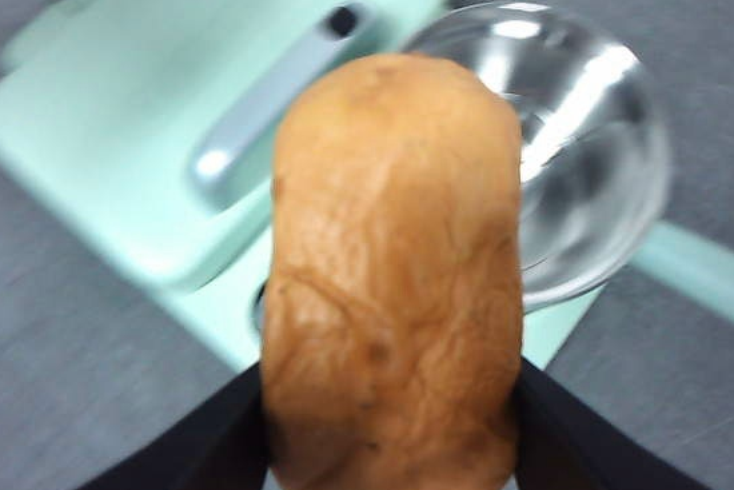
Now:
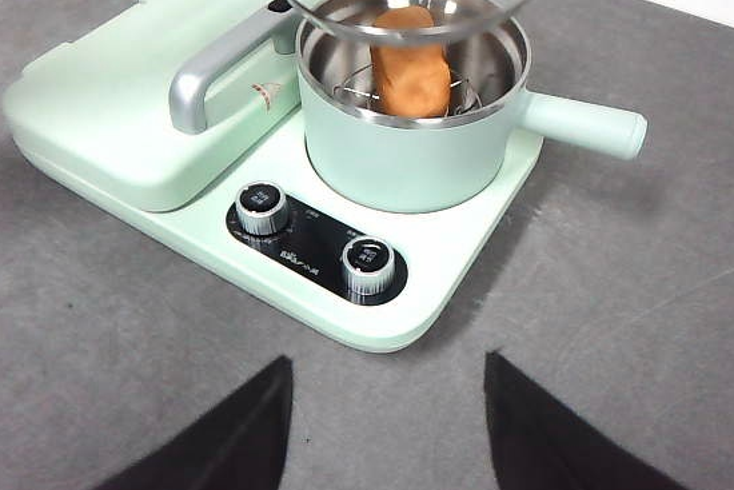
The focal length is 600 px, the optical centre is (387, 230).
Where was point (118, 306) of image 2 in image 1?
[136, 357]
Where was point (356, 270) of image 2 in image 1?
hidden
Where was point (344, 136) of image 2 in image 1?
hidden
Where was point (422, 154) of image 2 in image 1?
hidden
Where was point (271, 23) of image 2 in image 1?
[318, 64]
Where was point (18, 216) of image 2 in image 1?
[19, 220]
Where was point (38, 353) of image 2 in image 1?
[55, 407]
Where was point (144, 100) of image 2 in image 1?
[155, 143]
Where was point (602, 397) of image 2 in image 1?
out of view
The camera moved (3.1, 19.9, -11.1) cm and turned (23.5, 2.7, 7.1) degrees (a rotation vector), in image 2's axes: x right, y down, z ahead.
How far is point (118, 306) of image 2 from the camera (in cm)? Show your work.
Same point in image 1: (136, 357)
Lens distortion: small
With the camera's turn undone = (136, 357) rotated by (-23.5, -2.7, -7.1) degrees = (82, 708)
Parallax in y = 708 - 306 = 402 px
Pixels from centre = 708 - 230 = 478 px
Depth = (focal length · move down - pixels from centre · move ahead) / parallax = (600 · 19.9 - 478 · (-11.1)) / 402 = (11940 - (-5305.8)) / 402 = 17245.8 / 402 = 42.9 cm
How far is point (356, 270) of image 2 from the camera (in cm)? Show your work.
Same point in image 1: hidden, so can't triangulate
Depth ≈ 36.9 cm
